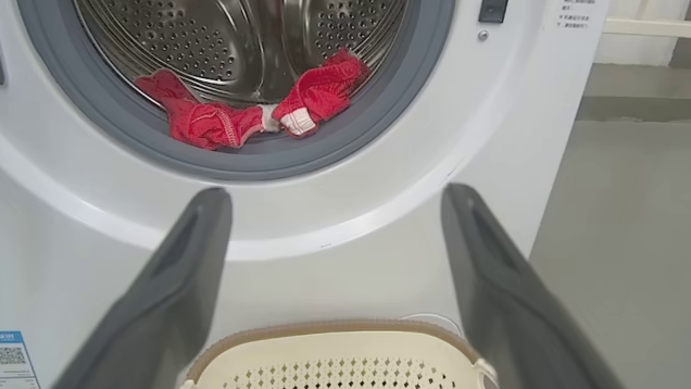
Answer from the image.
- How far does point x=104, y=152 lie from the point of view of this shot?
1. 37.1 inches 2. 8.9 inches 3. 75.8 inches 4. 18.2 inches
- 4
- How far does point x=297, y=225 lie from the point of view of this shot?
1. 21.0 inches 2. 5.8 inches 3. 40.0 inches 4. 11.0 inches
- 1
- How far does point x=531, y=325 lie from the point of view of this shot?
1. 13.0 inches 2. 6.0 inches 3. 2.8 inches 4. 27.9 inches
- 3
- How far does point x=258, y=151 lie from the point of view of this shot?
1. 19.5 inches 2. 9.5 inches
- 1
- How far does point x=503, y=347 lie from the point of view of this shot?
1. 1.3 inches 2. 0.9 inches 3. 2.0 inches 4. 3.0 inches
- 4
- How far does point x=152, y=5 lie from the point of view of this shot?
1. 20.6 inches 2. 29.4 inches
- 2
